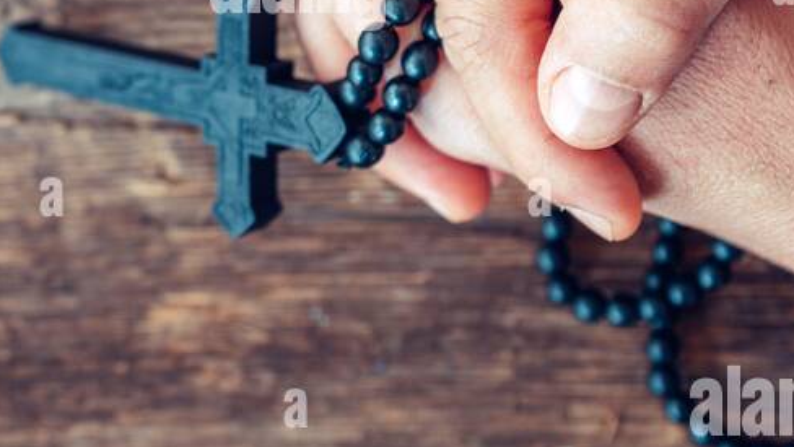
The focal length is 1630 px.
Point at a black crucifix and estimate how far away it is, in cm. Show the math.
Location: (200, 95)
Endpoints: (7, 31), (340, 145)
Apparent size = √((340 - 7)² + (145 - 31)²) = 352 px
Actual size ≈ 7.8 cm
Depth = focal length × actual size / apparent size = 1630 × 7.8 / 352 = 36.1 cm
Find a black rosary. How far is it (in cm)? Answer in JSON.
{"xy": [379, 114], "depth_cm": 34.4}
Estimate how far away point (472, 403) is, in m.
0.411
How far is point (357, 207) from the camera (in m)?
0.412
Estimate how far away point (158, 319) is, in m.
0.413
